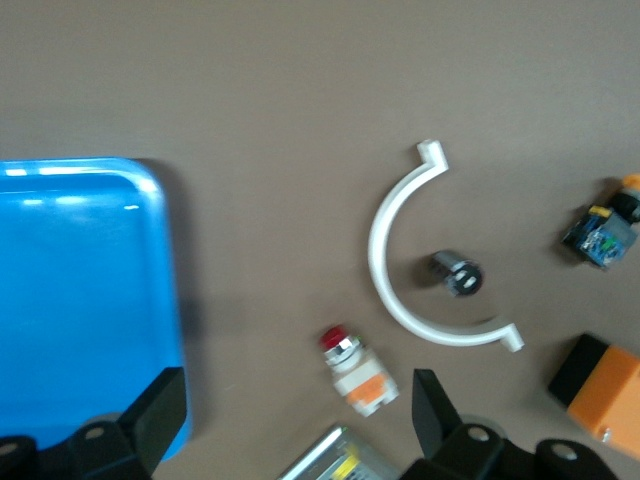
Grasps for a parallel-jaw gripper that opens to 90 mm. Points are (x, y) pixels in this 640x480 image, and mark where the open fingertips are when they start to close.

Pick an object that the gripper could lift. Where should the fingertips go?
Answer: [[367, 296], [400, 279]]

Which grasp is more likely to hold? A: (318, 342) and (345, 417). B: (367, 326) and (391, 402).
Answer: B

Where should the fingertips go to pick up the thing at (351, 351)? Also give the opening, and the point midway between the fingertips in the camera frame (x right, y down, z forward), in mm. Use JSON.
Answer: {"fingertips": [[327, 383], [383, 346]], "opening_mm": 62, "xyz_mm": [29, 111, 355]}

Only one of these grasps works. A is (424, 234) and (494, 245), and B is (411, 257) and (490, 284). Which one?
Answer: B

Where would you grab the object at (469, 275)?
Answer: [[434, 295], [468, 246]]

